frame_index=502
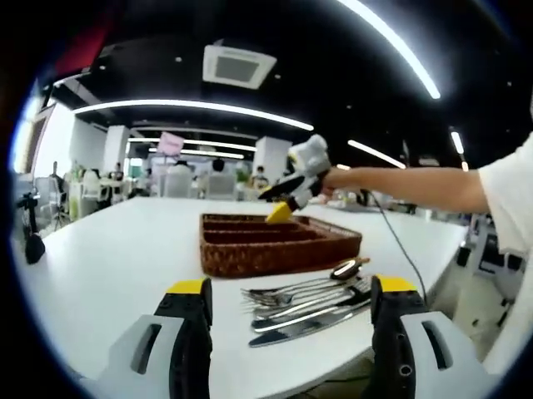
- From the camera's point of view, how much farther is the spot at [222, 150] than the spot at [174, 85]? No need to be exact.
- The gap is 2.4 metres.
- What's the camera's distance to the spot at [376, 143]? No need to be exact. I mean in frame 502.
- I'd estimate 3.9 metres.
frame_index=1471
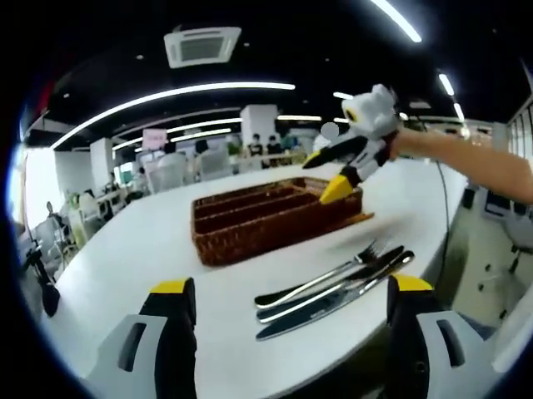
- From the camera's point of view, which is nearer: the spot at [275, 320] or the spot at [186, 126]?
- Closer: the spot at [275, 320]
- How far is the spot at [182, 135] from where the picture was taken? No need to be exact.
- 3.9 metres.
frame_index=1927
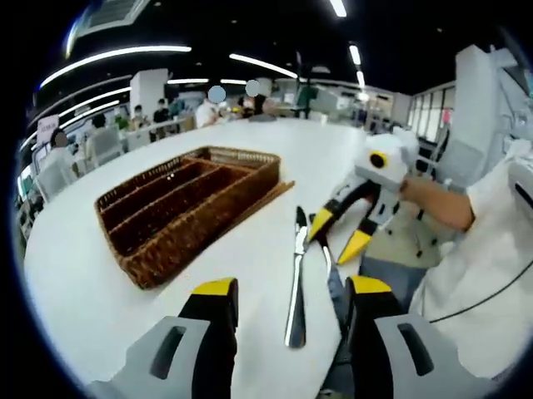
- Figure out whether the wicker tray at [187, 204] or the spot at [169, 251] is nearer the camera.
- It looks like the spot at [169, 251] is nearer.
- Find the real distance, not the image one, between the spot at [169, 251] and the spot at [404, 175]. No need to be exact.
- I get 0.3 metres.
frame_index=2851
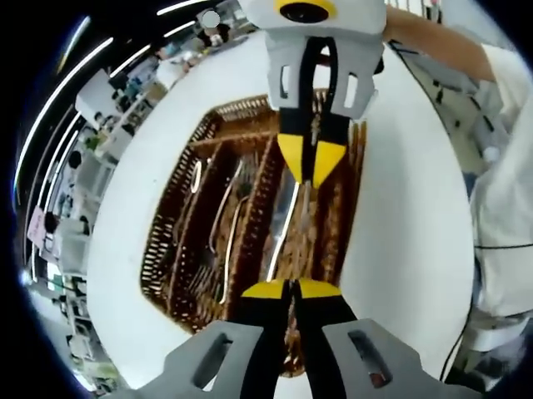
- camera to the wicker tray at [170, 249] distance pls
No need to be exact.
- It's 0.2 metres away.
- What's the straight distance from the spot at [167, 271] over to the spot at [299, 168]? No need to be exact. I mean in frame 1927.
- It comes to 0.4 metres.
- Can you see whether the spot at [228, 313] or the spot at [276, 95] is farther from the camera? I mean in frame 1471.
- The farther one is the spot at [276, 95].
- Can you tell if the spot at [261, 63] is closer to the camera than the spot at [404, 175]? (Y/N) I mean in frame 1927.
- N.
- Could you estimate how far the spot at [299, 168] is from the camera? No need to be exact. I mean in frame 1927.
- I'd estimate 0.5 metres.
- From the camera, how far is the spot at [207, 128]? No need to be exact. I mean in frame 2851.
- Somewhere near 0.3 metres.
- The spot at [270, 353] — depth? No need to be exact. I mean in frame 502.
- That's 0.1 metres.
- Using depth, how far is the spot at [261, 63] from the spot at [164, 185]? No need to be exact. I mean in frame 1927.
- Estimated: 4.8 metres.
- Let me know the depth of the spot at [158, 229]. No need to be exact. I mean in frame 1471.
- The depth is 0.4 metres.
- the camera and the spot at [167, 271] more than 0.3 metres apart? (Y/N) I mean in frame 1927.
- N.
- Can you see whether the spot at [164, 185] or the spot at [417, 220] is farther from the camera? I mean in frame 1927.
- The spot at [417, 220], by depth.
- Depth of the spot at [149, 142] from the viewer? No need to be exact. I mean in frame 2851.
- The camera is 0.5 metres from the spot at [149, 142].
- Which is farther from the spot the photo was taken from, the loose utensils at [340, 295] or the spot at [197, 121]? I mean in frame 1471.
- The spot at [197, 121] lies farther out.
